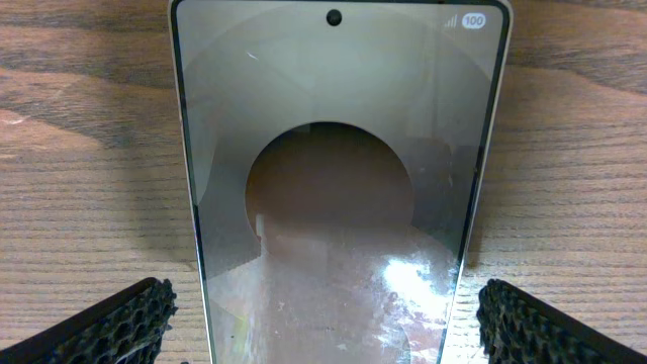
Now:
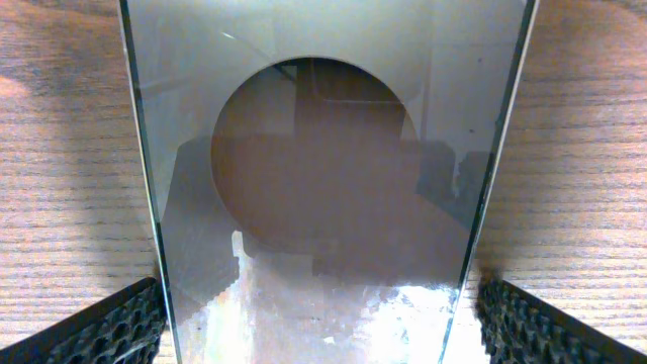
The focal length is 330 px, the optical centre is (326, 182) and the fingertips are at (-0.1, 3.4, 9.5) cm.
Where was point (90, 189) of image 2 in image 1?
[144, 221]
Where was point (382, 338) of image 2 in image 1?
[387, 345]
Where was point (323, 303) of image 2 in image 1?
[336, 315]
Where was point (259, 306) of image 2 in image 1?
[282, 318]
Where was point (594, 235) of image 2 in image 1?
[570, 255]
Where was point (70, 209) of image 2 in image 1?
[127, 237]
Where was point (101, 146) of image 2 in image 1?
[155, 186]
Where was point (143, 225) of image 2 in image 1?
[185, 250]
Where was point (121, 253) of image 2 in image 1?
[167, 272]
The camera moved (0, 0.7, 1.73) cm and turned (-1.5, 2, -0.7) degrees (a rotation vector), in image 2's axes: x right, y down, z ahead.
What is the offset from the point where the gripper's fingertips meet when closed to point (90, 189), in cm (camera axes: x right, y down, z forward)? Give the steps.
In image 1: (144, 221)
Lens distortion: small
With the camera's turn undone = (144, 221) rotated by (1.5, -2, 0.7) degrees = (129, 211)
Shift in x = 129 − 90 = 39 px
Pixels from centre = 129 − 326 = -197 px
Depth = (focal length × move right − pixels from centre × move ahead) ÷ shift = (330 × 0 − (-197) × 1.73) ÷ 39 = (0 − (-340.81)) ÷ 39 = 340.81 ÷ 39 = 8.7 cm
Right of the camera = (x − centre x) × depth ÷ focal length = (90 − 326) × 8.7 ÷ 330 = -6.2 cm
Down from the camera = (y − centre y) × depth ÷ focal length = (189 − 182) × 8.7 ÷ 330 = 0.2 cm
From the fingertips = (right, down, depth) − fingertips = (-6.2, 0.2, 8.7) − (-0.1, 3.4, 9.5) = (-6.1, -3.2, -0.8) cm
Between the fingers? no
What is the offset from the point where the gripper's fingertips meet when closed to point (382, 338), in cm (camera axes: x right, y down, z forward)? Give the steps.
In image 1: (387, 345)
Lens distortion: small
With the camera's turn undone = (387, 345) rotated by (1.5, -2, 0.7) degrees = (373, 334)
Shift in x = 373 − 382 = -9 px, too small to triangulate
Depth ≈ 10.0 cm
Right of the camera = (x − centre x) × depth ÷ focal length = (382 − 326) × 10.0 ÷ 330 = 1.7 cm
Down from the camera = (y − centre y) × depth ÷ focal length = (338 − 182) × 10.0 ÷ 330 = 4.7 cm
From the fingertips = (right, down, depth) − fingertips = (1.7, 4.7, 10.0) − (-0.1, 3.4, 9.5) = (1.8, 1.3, 0.5) cm
Between the fingers? maybe
